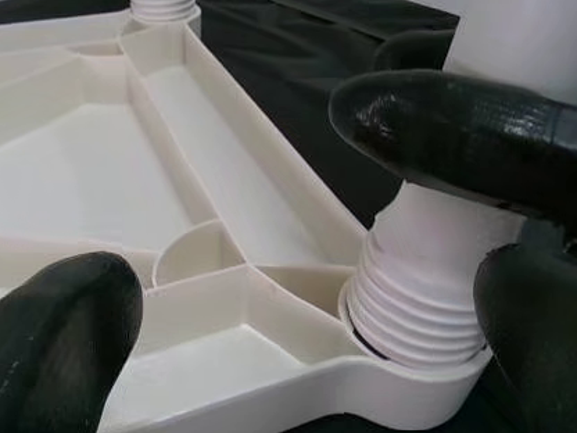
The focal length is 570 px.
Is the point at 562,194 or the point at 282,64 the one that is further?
the point at 282,64

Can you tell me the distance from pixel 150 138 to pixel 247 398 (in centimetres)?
18.9

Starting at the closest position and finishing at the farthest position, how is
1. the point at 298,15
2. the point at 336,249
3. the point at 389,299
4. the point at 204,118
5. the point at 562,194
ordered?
the point at 562,194 < the point at 389,299 < the point at 336,249 < the point at 204,118 < the point at 298,15

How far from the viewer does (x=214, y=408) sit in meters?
0.168

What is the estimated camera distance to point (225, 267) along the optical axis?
0.241m

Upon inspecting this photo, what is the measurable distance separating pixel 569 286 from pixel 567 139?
4.7cm

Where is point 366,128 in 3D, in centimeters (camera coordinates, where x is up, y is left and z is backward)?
(2.0, -1.8, -12.8)

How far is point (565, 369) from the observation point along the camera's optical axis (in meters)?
0.076

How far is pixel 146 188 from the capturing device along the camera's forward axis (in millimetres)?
290

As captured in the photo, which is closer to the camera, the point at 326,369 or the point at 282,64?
the point at 326,369

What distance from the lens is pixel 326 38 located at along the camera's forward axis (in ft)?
1.465

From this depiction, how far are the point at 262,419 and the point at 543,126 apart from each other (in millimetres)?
123

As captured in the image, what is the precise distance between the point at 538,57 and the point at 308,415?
0.131 metres

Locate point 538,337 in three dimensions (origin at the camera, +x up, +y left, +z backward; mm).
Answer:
(-18, -36, -82)

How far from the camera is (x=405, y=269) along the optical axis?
164 millimetres

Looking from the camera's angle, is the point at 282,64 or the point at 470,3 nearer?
the point at 470,3

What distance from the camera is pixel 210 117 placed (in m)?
0.341

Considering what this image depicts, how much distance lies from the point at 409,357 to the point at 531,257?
88mm

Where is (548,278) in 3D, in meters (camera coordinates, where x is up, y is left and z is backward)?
(-0.009, -0.038, -0.083)

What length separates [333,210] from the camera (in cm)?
23.3

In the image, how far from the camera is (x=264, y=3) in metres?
0.502

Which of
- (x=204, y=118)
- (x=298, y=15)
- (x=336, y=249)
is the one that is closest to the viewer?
(x=336, y=249)
